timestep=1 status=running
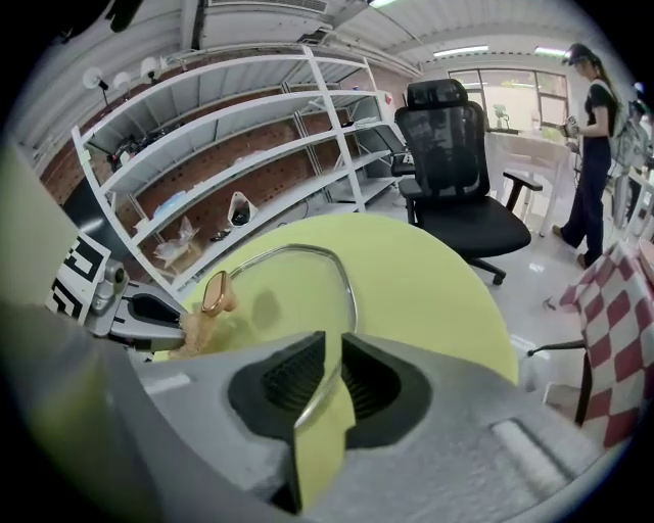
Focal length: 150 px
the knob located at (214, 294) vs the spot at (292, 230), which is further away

The spot at (292, 230).

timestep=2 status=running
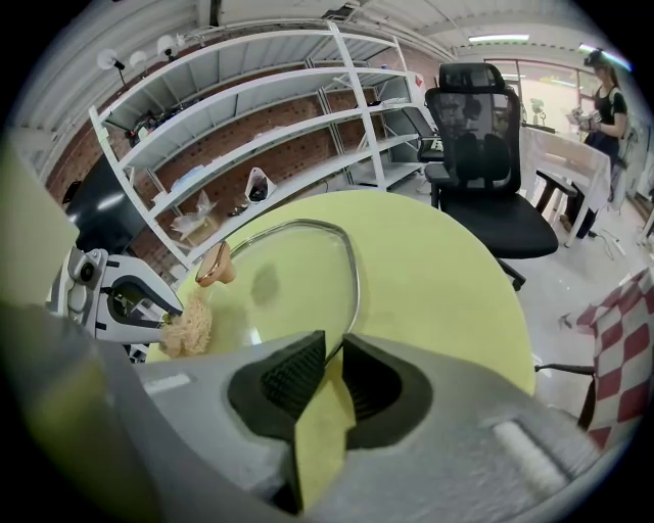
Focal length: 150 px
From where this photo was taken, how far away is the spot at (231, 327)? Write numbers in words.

Sixteen centimetres.

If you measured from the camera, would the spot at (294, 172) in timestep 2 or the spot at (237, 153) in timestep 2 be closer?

The spot at (237, 153) in timestep 2.

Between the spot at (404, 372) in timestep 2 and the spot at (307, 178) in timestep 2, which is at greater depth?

The spot at (307, 178) in timestep 2.

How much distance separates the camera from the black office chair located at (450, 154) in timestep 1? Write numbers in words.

Sixty-five centimetres.

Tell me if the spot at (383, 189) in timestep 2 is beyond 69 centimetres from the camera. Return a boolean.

True

